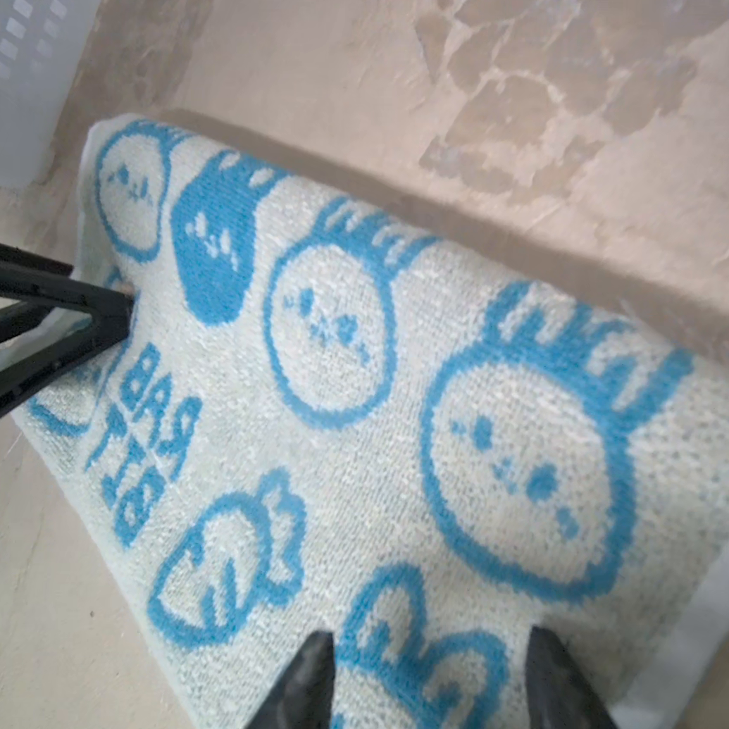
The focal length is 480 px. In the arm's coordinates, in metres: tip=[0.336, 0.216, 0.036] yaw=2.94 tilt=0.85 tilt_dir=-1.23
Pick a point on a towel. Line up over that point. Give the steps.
Towel: at (370, 441)
Spot straight below the gripper: (458, 647)
Error right in the picture: about -0.021 m
Error up in the picture: about 0.044 m
Picture right, in the arm's axes = (cos(yaw), sin(yaw)) = (cos(2.94), sin(2.94)) = (-0.980, 0.200)
Picture up, in the arm's axes = (-sin(yaw), cos(yaw)) = (-0.200, -0.980)
Move = error right * picture right + error up * picture up = -0.021 * (-0.980, 0.200) + 0.044 * (-0.200, -0.980) = (0.012, -0.047) m
New position = tip + move = (0.336, 0.216) + (0.012, -0.047) = (0.348, 0.169) m
Distance to move = sqrt(0.012^2 + (-0.047)^2) = 0.049 m
Lined up to begin with (within 0.02 m)? 0.049 >= 0.02, so no
